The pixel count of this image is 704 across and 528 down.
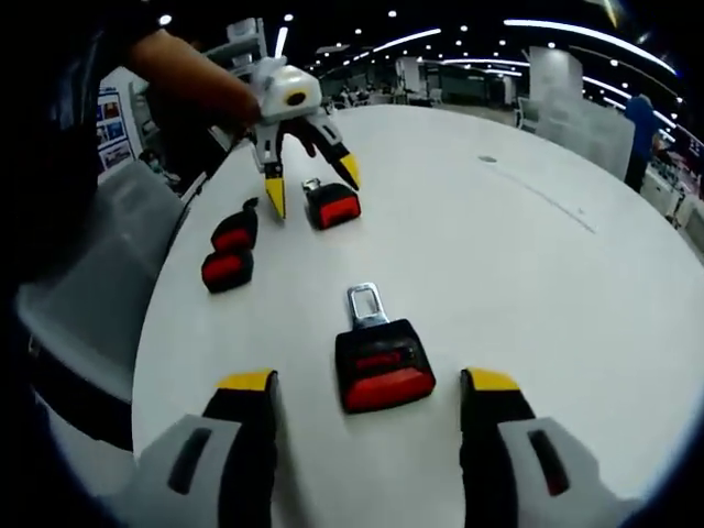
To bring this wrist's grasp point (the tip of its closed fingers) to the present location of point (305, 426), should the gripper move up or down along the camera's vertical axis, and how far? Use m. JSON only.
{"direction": "down", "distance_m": 0.029}

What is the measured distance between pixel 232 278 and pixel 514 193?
1.212 feet

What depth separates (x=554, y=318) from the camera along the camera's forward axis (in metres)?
0.13

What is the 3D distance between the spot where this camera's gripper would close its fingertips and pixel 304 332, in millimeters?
58

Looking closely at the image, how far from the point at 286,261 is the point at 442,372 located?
17.0 centimetres

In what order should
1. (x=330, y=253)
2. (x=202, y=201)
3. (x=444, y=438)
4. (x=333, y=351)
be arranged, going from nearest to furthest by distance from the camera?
(x=444, y=438) < (x=333, y=351) < (x=330, y=253) < (x=202, y=201)

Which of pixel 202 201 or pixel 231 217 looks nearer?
pixel 231 217

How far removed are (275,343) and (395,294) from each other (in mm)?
96

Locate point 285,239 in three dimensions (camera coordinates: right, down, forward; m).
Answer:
(-0.083, -0.034, 0.248)

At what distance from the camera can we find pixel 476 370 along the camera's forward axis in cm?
9.5

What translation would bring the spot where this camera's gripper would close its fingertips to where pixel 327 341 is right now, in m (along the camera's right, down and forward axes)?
(-0.026, -0.013, 0.026)

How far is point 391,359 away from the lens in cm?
10.7

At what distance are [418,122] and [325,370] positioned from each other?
2.854 ft

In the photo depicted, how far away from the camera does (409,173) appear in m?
0.34

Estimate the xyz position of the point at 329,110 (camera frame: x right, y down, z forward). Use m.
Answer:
(-0.195, -1.009, 1.214)

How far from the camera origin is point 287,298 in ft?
0.60

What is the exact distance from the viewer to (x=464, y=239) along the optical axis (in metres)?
0.21

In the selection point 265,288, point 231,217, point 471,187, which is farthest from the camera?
point 471,187

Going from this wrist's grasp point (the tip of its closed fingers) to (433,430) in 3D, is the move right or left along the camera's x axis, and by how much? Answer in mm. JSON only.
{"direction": "right", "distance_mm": 36}

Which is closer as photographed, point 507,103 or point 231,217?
point 231,217

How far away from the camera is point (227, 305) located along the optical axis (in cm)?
18.6

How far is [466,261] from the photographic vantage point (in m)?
0.19

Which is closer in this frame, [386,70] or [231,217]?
[231,217]

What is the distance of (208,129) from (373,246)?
1.19m

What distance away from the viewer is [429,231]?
8.84 inches

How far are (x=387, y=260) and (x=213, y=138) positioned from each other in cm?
119.2

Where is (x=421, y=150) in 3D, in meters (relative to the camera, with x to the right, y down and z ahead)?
(0.131, -0.254, 0.435)
